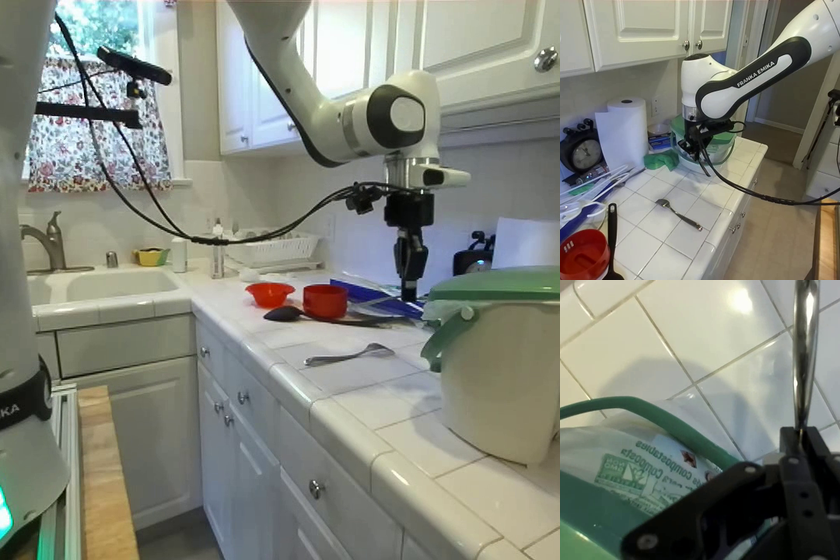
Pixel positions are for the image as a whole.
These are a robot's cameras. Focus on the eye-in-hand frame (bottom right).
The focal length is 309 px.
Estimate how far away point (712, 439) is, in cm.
35.6
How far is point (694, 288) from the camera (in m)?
0.30
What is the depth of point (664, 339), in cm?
31.7
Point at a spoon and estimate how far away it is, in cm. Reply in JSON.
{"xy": [806, 341], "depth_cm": 15.2}
